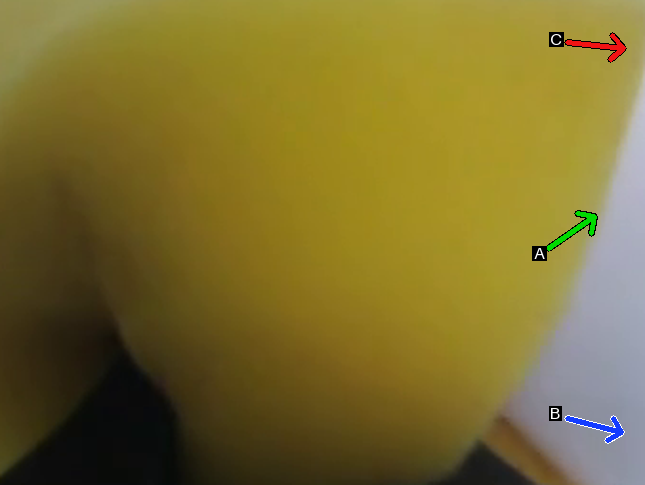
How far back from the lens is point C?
4.6 inches
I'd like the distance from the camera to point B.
5.3 inches
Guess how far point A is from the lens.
4.9 inches
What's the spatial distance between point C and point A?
0.9 inches
